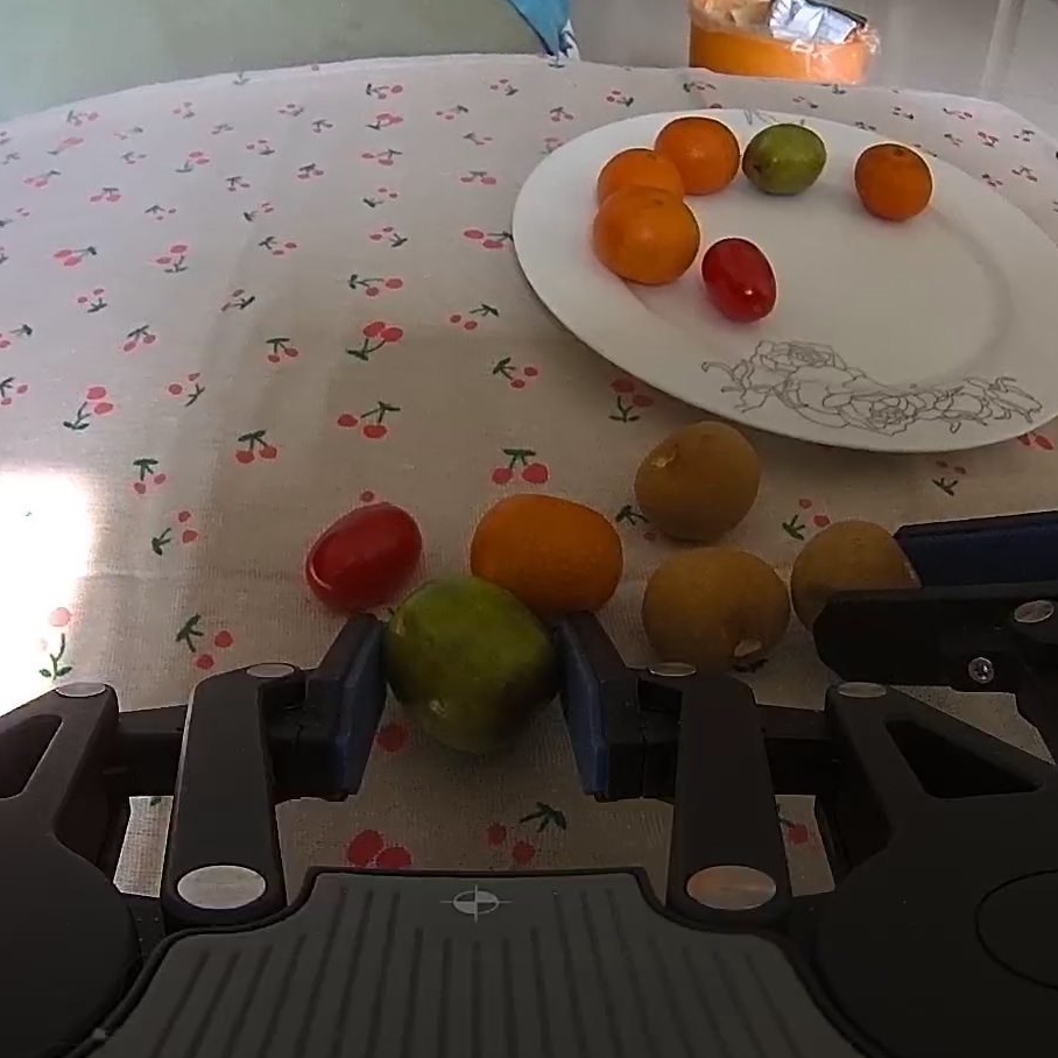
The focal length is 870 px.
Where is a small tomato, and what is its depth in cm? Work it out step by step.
Pixel: (364, 557)
Edge pixels: (321, 603), (410, 515)
Apparent size = sqrt((410 - 321)^2 + (603 - 515)^2) = 125 px
Real size ≈ 2.7 cm
Distance = focal length * real size / apparent size = 870 * 2.7 / 125 = 18.8 cm
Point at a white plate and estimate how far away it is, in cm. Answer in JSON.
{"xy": [979, 318], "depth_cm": 25.8}
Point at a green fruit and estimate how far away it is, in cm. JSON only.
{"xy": [468, 662], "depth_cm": 13.6}
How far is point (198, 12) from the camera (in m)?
0.375
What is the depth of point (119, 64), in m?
0.389
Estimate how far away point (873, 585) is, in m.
0.157
